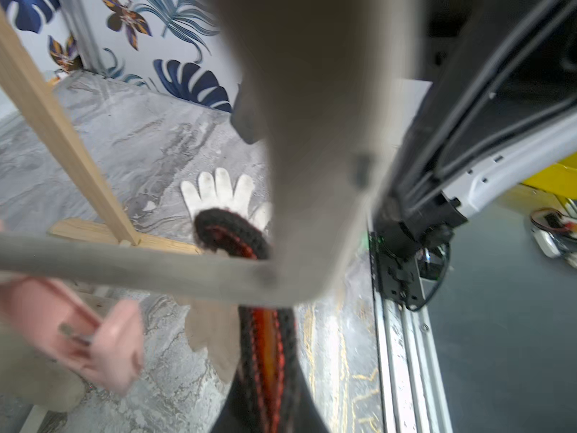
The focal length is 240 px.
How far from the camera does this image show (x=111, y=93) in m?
0.527

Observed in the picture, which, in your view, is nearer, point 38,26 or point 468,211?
point 468,211

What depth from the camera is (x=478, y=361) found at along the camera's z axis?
399mm

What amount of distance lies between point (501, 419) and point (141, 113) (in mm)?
793

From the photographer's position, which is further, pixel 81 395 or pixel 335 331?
pixel 335 331

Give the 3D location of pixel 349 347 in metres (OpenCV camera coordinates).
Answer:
(0.086, 0.175, 0.364)

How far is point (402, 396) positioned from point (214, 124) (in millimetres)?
578

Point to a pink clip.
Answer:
[80, 333]

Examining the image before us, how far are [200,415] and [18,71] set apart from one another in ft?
1.111

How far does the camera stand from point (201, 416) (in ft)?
0.916

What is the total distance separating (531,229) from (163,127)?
2.830ft

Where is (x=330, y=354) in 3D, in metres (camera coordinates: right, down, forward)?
(0.056, 0.179, 0.352)

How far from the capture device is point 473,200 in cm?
34.6

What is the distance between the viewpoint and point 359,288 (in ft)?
1.378

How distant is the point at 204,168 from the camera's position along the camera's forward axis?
475 millimetres

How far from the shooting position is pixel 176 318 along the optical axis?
1.057ft

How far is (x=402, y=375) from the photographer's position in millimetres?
363

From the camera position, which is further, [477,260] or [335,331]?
[477,260]

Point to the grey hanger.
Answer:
(80,259)
